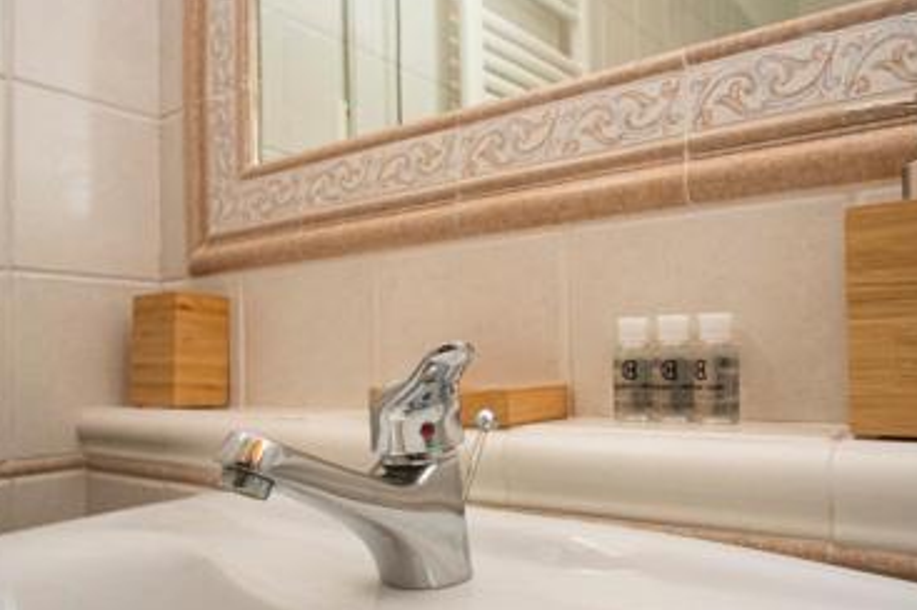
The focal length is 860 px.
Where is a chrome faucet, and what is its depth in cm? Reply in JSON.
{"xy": [396, 481], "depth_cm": 42.8}
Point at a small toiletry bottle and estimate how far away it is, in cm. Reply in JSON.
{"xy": [715, 371], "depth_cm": 54.4}
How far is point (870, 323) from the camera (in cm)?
45.8
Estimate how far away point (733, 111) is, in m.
0.578
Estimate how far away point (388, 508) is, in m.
0.419
